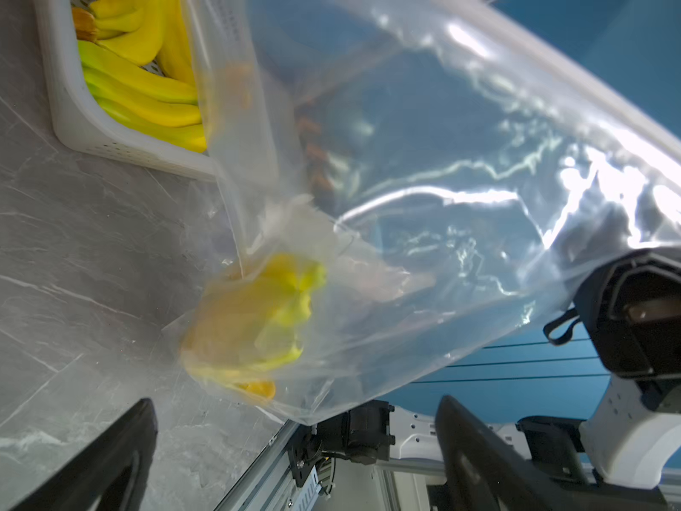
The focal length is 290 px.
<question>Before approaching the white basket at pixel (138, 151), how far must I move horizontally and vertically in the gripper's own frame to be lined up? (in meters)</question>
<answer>Left: 0.123 m; up: 0.052 m</answer>
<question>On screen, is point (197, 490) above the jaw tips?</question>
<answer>No</answer>
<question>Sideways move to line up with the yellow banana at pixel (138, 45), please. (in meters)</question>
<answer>Left: 0.176 m</answer>
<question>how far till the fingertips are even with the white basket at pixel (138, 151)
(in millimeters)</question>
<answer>167 mm</answer>
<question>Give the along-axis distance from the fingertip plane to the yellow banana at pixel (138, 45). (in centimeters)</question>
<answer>31.6 cm</answer>
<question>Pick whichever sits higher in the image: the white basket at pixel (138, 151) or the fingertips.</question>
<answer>The white basket at pixel (138, 151)</answer>
